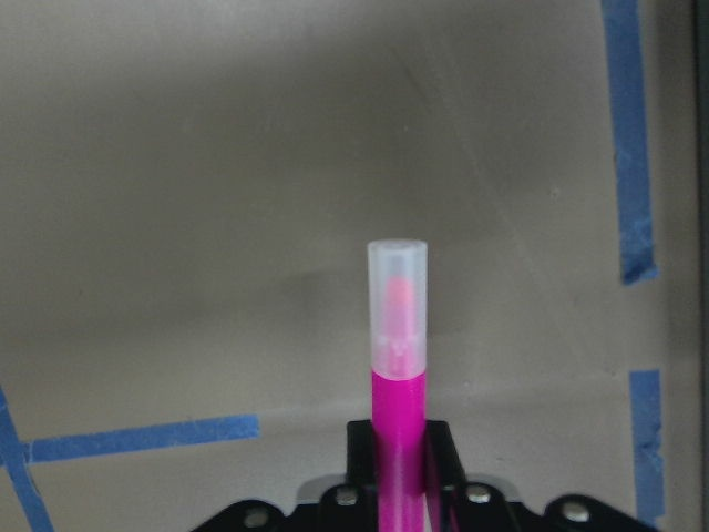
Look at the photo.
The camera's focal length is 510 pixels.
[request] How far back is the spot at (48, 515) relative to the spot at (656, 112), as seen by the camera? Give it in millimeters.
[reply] 55 millimetres
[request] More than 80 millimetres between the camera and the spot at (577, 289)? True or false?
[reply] true
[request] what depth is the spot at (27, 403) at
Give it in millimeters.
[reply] 197 millimetres
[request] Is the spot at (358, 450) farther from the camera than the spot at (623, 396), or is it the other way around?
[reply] the spot at (623, 396)
